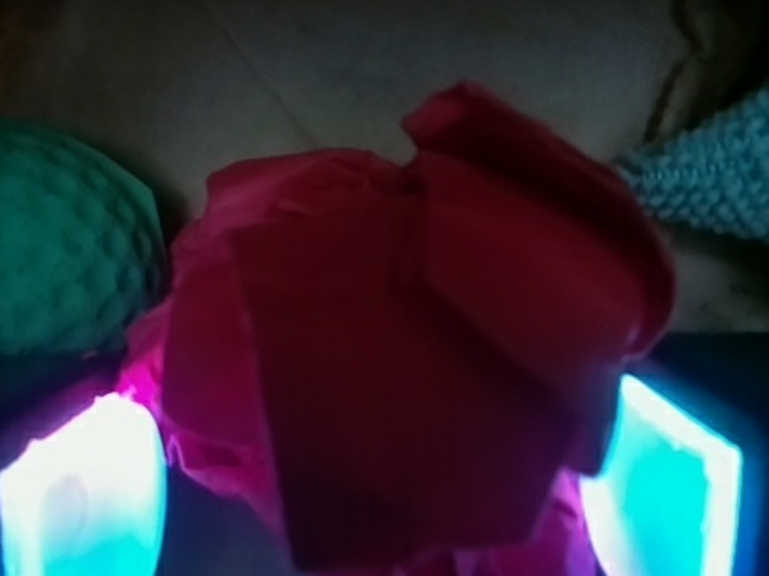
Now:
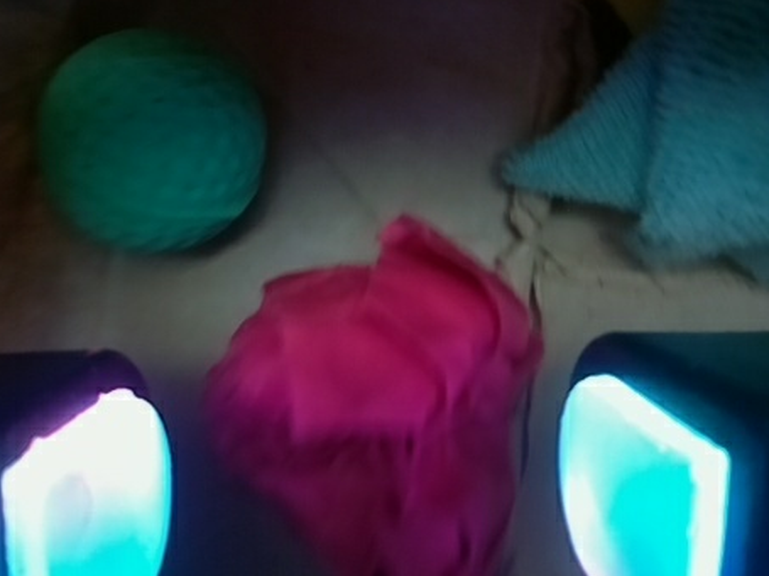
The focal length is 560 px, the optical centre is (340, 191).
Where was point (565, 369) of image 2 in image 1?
hidden
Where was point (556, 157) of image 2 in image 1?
[720, 173]
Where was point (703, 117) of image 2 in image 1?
out of view
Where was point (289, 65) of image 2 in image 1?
[280, 17]
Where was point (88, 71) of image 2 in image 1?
moved
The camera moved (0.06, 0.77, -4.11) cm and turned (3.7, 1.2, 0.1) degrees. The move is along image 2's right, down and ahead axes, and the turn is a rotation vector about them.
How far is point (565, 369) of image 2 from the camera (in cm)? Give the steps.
In image 1: hidden, so can't triangulate
Depth ≈ 11.7 cm
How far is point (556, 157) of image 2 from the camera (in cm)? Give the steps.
In image 1: (720, 173)
Lens distortion: too large to triangulate
Depth ≈ 10.0 cm
